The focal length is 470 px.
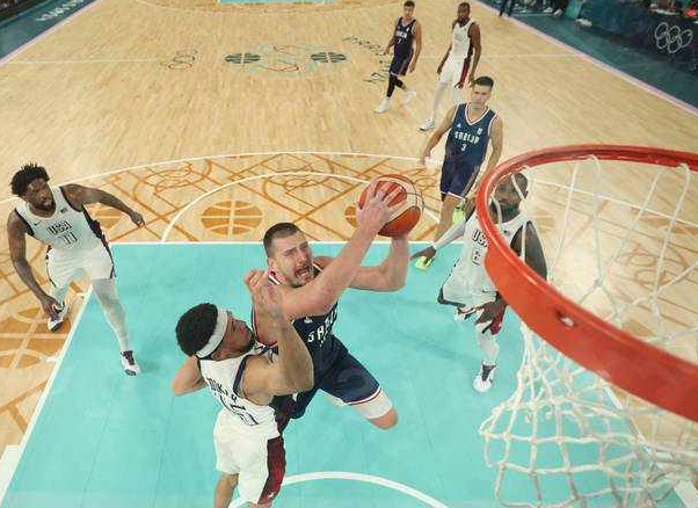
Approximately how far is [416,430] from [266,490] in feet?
4.45

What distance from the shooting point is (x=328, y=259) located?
295cm

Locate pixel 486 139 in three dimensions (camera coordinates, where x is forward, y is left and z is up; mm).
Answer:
(4681, -1374, 1142)

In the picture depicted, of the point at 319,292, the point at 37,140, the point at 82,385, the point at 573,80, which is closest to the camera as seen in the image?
the point at 319,292

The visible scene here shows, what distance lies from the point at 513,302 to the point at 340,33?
13936 mm

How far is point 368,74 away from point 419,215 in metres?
9.26

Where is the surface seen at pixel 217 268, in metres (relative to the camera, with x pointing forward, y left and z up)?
(5.01, 1.40, -0.15)

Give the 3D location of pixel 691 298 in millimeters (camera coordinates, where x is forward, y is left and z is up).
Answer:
(4736, -3463, -451)

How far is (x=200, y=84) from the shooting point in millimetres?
10048

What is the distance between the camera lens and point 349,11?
16.3m

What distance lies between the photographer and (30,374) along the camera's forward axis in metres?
3.86

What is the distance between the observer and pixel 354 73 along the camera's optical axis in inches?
426

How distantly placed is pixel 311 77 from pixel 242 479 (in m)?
9.59

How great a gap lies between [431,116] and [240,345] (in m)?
6.95

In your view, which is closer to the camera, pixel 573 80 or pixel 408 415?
pixel 408 415

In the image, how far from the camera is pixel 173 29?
46.0 ft

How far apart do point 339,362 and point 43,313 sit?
3117 mm

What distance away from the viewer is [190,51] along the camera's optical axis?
12.1 meters

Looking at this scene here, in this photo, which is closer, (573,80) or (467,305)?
(467,305)

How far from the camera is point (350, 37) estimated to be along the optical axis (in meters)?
13.5

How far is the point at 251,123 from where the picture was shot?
27.5 feet

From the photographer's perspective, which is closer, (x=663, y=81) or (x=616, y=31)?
(x=663, y=81)

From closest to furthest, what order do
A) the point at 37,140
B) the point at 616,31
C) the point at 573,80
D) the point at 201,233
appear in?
the point at 201,233 < the point at 37,140 < the point at 573,80 < the point at 616,31
